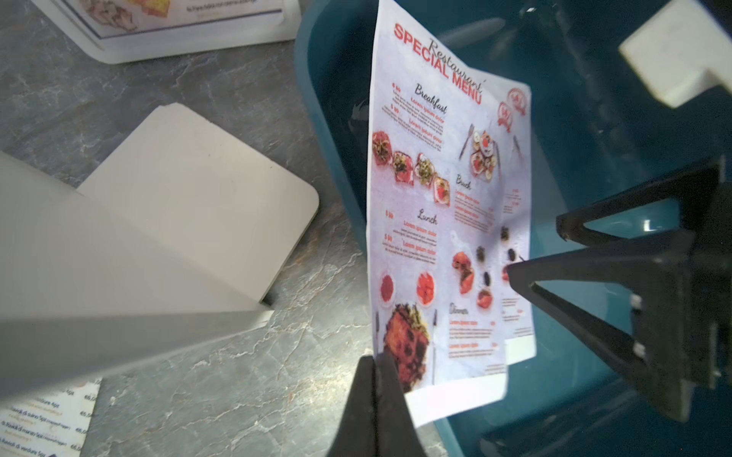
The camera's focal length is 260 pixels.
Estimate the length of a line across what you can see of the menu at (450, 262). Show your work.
Actual span ≈ 21.2 cm
Edge pixels: (446, 48), (453, 413)
Span in pixels = sqrt((453 - 446)^2 + (413 - 48)^2) = 365 px
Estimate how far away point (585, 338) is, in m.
0.121
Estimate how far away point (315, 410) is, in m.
0.208
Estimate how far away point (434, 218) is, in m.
0.160
